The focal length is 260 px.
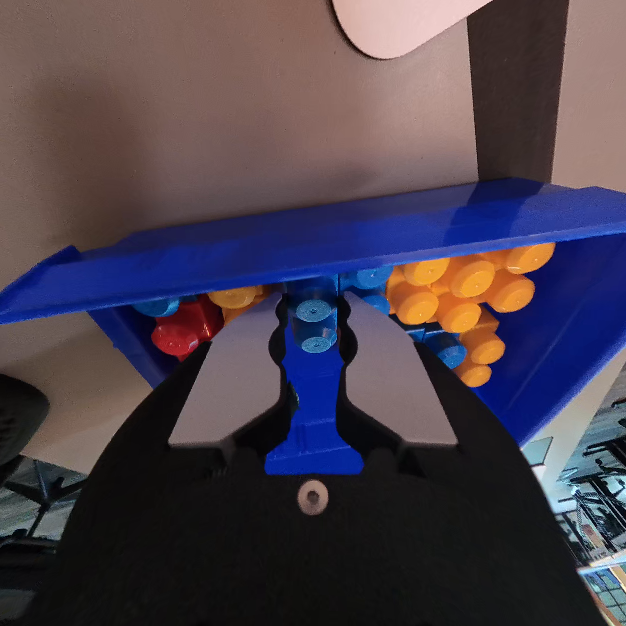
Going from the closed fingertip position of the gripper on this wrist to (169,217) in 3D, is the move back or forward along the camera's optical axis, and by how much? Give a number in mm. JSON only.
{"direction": "forward", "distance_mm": 27}

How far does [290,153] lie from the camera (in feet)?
0.512

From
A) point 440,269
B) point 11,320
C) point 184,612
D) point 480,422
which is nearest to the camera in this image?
point 184,612

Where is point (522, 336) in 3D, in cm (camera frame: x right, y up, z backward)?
(16.1, -1.8, -20.1)

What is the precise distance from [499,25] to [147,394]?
38.6cm

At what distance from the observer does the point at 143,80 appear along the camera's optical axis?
0.129 meters

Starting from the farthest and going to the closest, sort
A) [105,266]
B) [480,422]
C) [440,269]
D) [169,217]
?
[169,217] > [440,269] > [105,266] > [480,422]

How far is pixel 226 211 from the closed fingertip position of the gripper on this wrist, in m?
0.087

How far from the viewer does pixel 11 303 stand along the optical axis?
94 mm

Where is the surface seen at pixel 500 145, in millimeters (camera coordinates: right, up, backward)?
(119, 106, -166)

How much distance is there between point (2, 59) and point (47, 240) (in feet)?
0.300

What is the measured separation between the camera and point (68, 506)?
7.303 ft

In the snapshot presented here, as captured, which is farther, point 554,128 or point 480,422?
point 554,128

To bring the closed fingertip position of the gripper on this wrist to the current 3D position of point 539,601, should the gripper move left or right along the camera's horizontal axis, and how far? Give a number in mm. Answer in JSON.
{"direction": "right", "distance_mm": 33}

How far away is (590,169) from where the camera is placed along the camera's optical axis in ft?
0.598

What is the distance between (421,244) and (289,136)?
108mm

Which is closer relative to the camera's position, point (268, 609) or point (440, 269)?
point (268, 609)

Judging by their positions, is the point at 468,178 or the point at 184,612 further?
the point at 468,178

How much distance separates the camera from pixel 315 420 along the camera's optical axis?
25.8 centimetres

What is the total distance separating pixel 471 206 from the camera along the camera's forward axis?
0.128 metres

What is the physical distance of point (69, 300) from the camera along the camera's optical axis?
91 mm

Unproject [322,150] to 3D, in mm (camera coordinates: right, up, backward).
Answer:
(6, 97, -157)

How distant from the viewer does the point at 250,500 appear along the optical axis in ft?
0.161

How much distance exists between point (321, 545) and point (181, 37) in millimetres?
194

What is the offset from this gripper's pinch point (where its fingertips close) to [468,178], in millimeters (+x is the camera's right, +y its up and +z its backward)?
(105, 82, -33)

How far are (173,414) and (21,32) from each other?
0.595ft

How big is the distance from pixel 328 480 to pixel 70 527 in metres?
0.049
